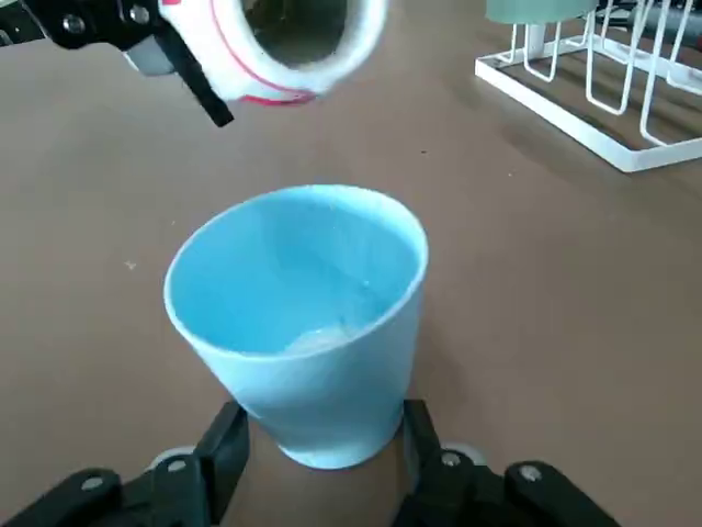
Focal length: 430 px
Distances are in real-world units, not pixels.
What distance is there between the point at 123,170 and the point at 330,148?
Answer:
approximately 0.185 m
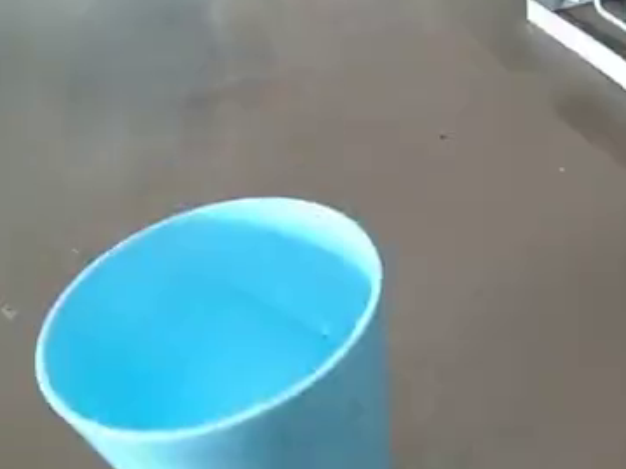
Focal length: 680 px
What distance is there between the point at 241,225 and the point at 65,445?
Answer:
approximately 0.116 m
